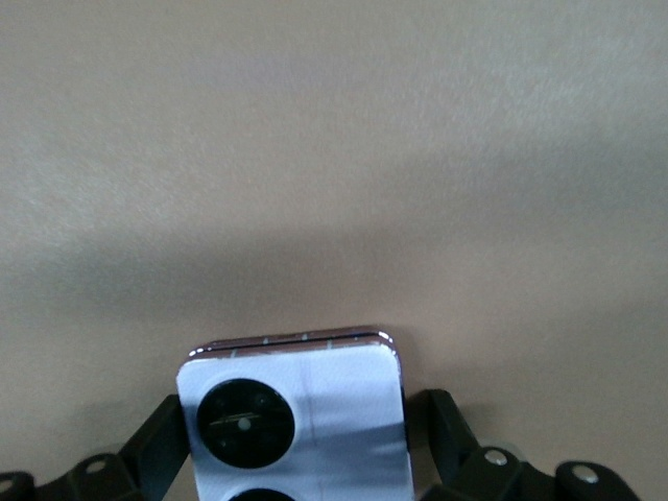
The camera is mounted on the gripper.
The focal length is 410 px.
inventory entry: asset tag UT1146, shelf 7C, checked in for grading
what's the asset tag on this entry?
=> the asset tag is UT1146.
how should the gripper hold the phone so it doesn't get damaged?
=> grip the side edges gently, keep off the lenses
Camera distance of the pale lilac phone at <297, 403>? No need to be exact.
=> 13 cm
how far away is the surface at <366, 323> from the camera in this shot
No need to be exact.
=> 14 cm
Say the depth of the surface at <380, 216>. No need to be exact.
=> 13 cm
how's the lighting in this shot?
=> dim and uneven, with soft shadows
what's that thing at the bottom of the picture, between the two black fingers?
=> it's a pale phone with big round black camera lenses on its back.
